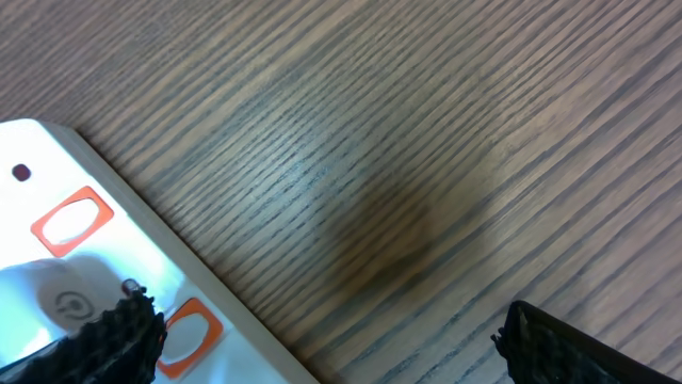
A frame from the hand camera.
Does the orange-red switch near (x=188, y=326) lie closer than 100 mm to the tips of the claw?
yes

distance gripper fingertips→the socket near (x=64, y=272)? Reply in plain English.
Around 78 mm to the socket near (x=64, y=272).

